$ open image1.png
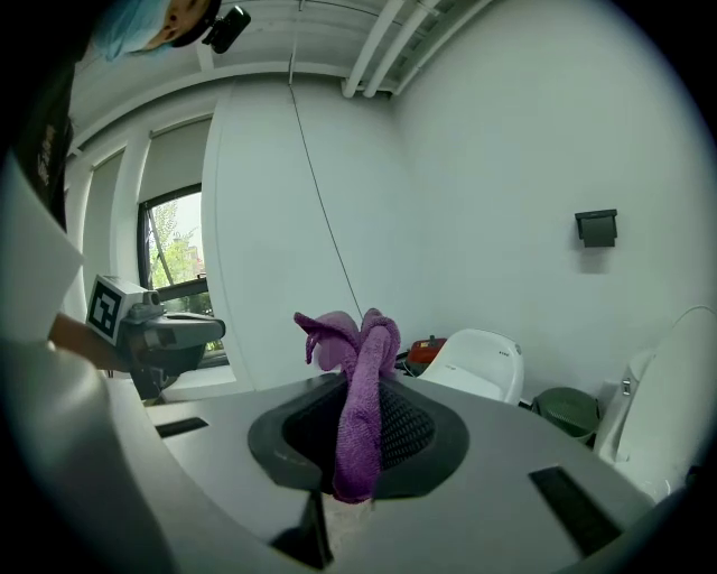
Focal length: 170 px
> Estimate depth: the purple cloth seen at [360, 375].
approx. 9.4 cm
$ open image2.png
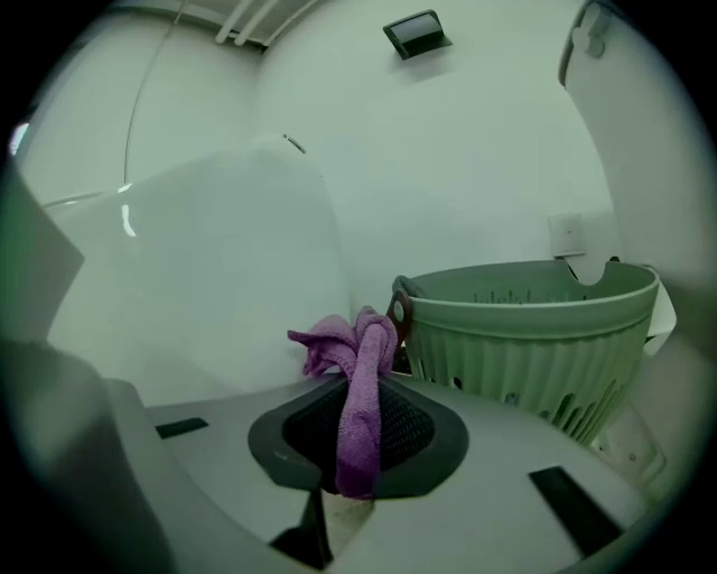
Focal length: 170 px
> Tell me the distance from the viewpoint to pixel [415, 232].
approx. 41.6 cm
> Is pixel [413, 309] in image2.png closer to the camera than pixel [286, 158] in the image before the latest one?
yes
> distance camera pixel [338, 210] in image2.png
approx. 53.6 cm
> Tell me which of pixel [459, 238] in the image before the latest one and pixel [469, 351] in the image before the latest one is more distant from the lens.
pixel [459, 238] in the image before the latest one
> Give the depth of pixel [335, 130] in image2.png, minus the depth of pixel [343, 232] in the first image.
-60.6 cm
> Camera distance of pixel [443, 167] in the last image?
approx. 34.0 cm
